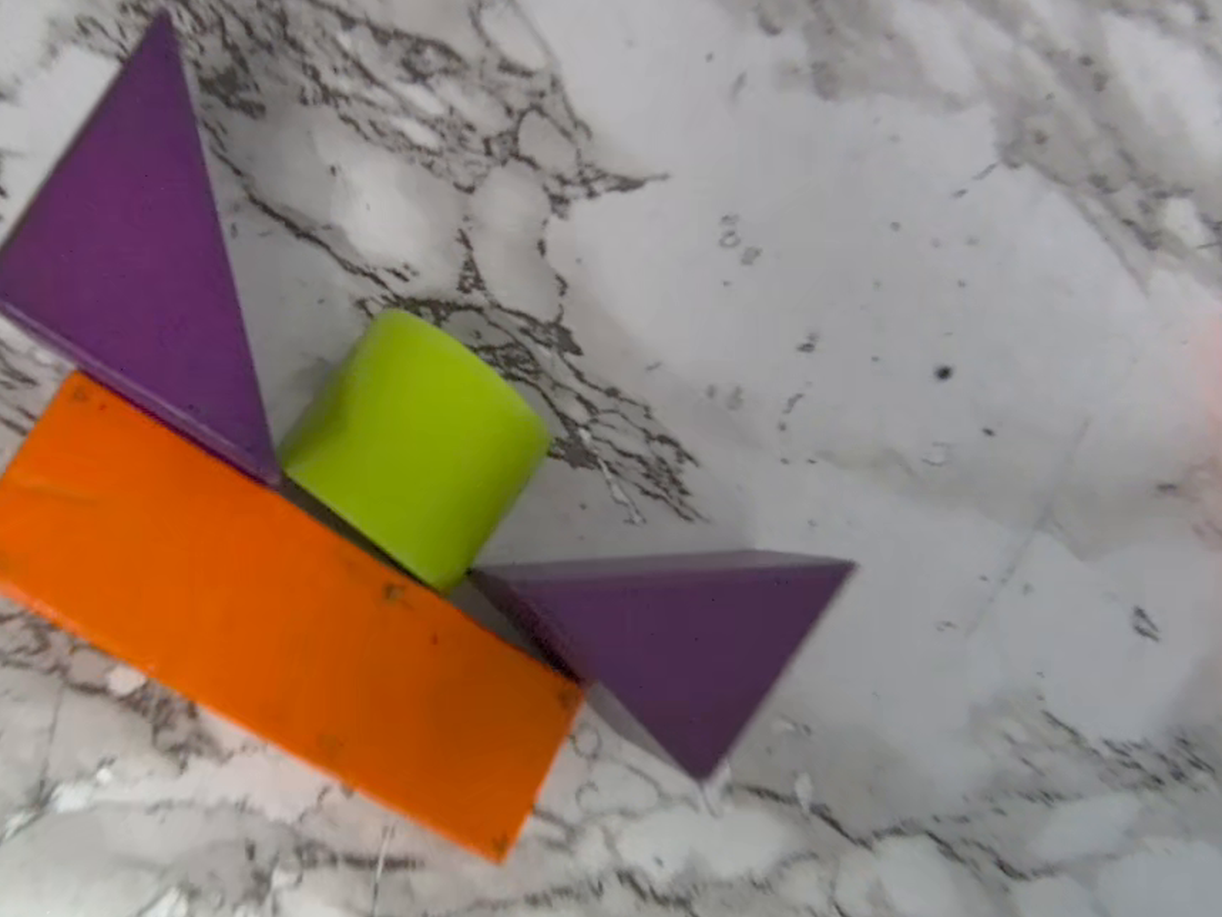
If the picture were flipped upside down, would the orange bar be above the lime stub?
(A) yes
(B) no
(A) yes
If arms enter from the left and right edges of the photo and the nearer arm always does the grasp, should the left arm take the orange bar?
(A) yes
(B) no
(A) yes
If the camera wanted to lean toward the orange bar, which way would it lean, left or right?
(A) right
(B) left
(B) left
